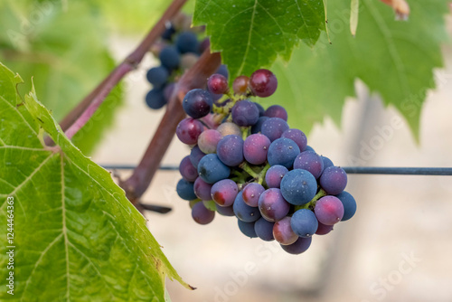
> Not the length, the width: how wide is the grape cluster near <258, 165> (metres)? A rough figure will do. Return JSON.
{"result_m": 0.05}
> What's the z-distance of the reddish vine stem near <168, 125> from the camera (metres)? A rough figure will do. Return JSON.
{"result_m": 0.34}
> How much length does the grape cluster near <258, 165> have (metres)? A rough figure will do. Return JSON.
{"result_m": 0.07}
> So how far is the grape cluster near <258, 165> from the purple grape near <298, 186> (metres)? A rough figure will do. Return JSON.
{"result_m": 0.03}
